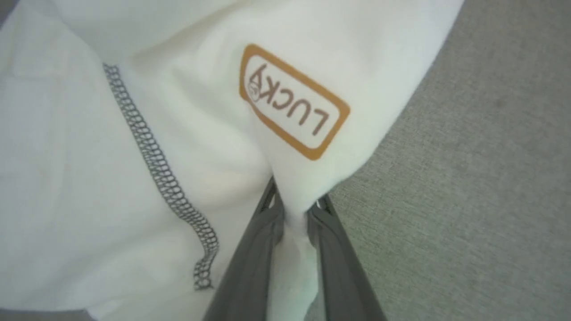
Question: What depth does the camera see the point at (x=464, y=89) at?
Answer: ~4.0 inches

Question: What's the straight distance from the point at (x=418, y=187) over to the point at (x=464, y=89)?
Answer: ~2.1 inches

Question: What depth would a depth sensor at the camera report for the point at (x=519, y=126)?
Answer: ~3.9 inches

